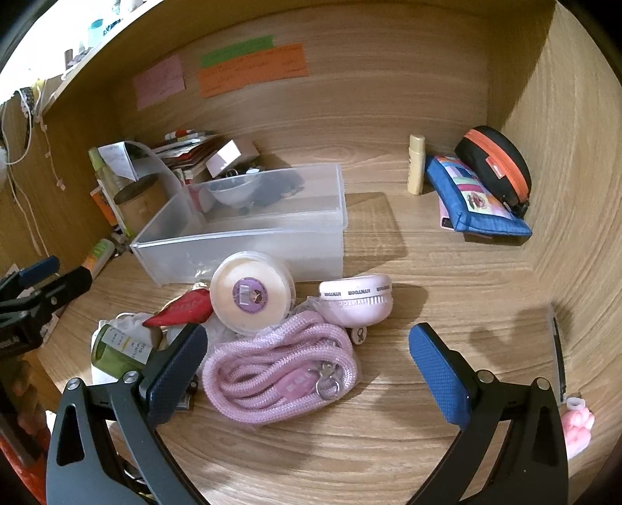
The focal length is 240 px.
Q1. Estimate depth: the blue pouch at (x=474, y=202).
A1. Maybe 23.3 centimetres.

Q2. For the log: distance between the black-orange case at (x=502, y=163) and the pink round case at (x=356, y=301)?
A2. Roughly 25.3 centimetres.

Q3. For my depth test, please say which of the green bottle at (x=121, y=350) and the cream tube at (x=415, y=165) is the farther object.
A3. The cream tube lies farther out.

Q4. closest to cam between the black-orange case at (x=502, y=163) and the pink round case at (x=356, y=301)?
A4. Should be the pink round case.

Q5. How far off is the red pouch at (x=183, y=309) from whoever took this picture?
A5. I'd estimate 19.7 centimetres.

